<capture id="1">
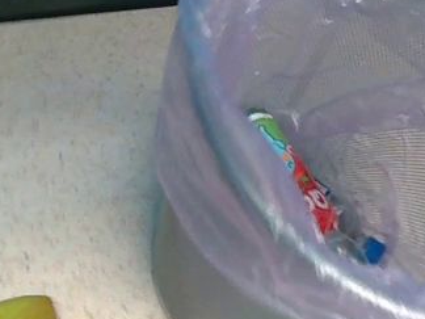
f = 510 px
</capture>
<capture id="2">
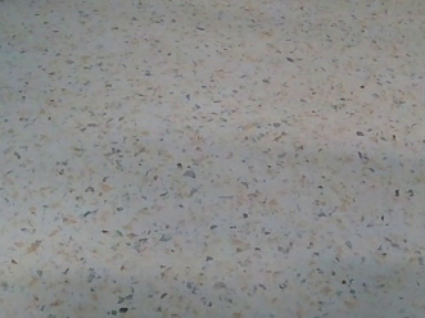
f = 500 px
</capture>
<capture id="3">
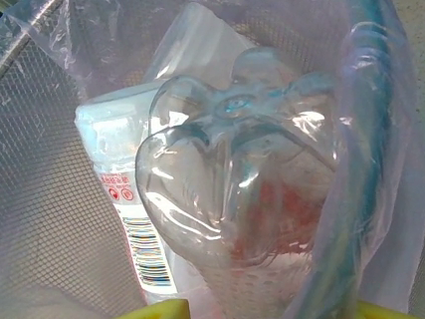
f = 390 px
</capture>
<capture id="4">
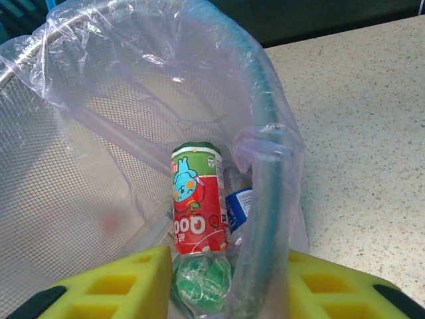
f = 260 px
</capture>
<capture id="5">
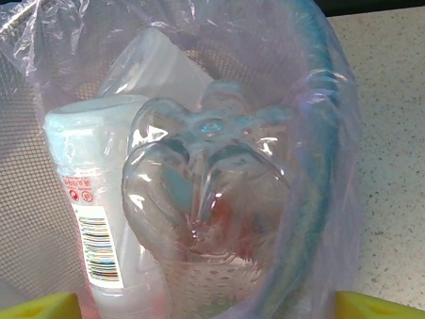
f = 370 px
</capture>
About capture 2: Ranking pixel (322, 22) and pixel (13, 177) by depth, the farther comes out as pixel (322, 22).
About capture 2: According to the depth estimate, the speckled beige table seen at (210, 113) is 0.253m from the camera.
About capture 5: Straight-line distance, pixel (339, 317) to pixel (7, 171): 0.237m.
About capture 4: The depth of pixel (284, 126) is 0.082m.
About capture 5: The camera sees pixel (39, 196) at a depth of 0.254m.
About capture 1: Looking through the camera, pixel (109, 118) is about 0.542m away.
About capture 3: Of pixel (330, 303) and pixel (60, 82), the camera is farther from pixel (60, 82).
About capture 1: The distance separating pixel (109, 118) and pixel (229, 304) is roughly 0.286m.
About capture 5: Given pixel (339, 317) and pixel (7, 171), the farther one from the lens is pixel (7, 171).
